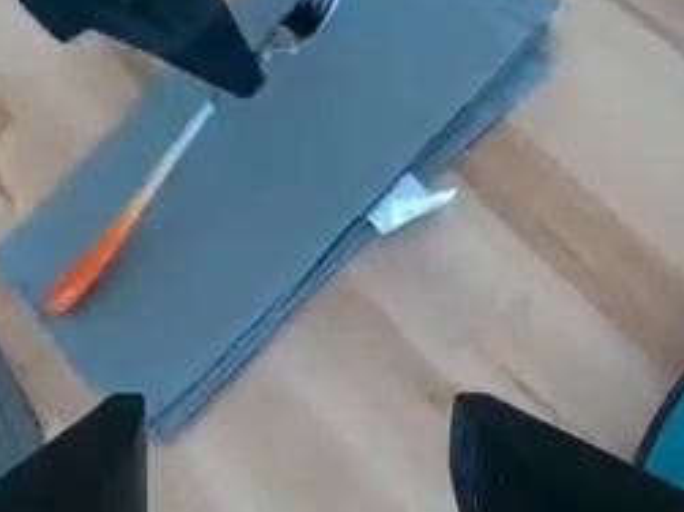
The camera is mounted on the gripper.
1. What's the depth to the surface at x=254, y=159, in centimetres? Number only.
37.3
2. Calculate the distance from the surface at x=655, y=241 to the surface at x=254, y=159. (Unit: centimetres) Number only.
15.7
3. 27 cm: is the surface at x=331, y=371 farther than that from the camera? Yes or no?
yes
4. distance camera the surface at x=440, y=31
(Unit: centimetres) Number only.
37.0
5. Between the surface at x=440, y=31 and the surface at x=181, y=213, what's the distance, in centimetres? Number only.
13.0
